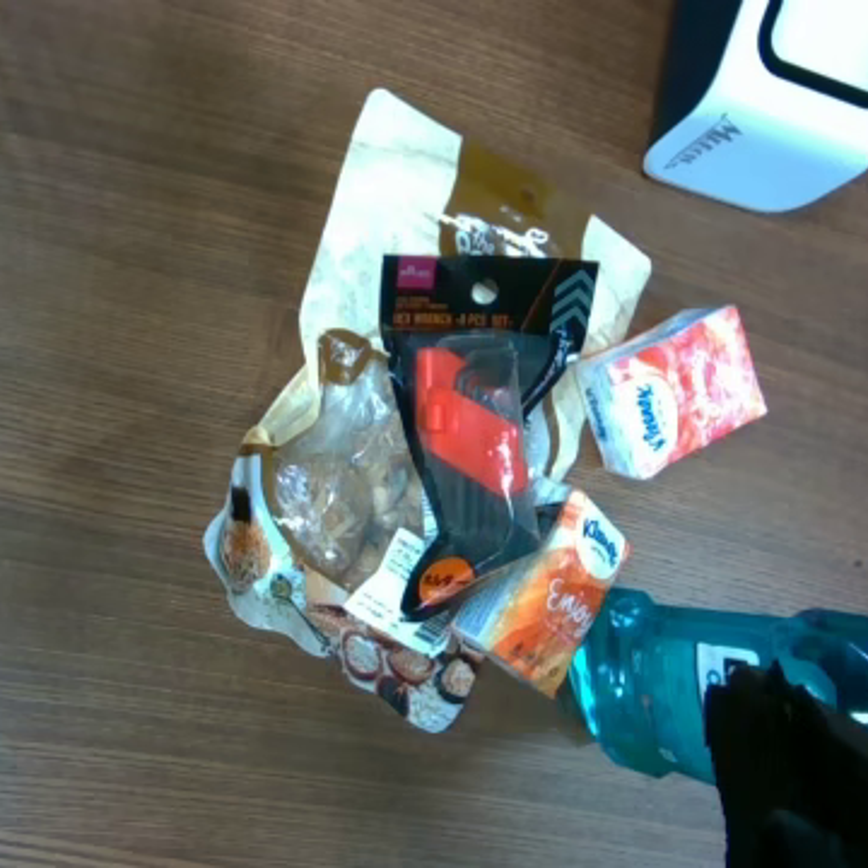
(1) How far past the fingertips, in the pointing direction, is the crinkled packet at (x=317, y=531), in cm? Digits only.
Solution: 17.5
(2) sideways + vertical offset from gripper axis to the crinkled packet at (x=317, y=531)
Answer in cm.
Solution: left by 0.3, then down by 8.8
